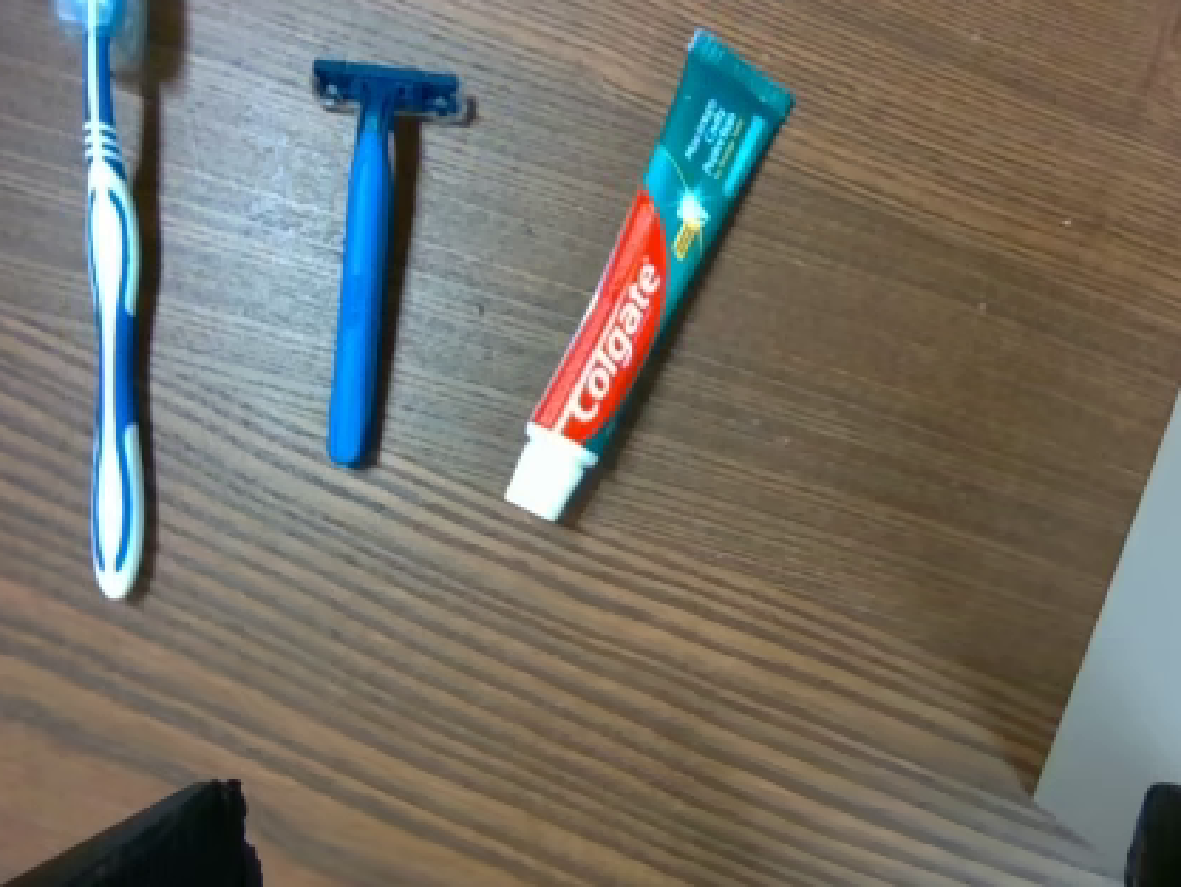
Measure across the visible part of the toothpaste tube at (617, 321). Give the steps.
Real span ≈ 14.2 cm
Edges: (524, 508), (746, 64)
Span in pixels = √((746 - 524)² + (508 - 64)²) = 496 px
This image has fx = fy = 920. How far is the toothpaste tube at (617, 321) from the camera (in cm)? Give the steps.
Distance from the camera = focal length × real span / span in pixels = 920 × 14.2 / 496 = 26.3 cm
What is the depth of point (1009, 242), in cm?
27.8
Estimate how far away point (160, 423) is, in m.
0.26
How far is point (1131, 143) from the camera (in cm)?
28.0
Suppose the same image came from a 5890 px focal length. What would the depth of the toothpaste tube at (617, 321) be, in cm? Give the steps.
Distance from the camera = focal length × real span / span in pixels = 5890 × 14.2 / 496 = 168.6 cm
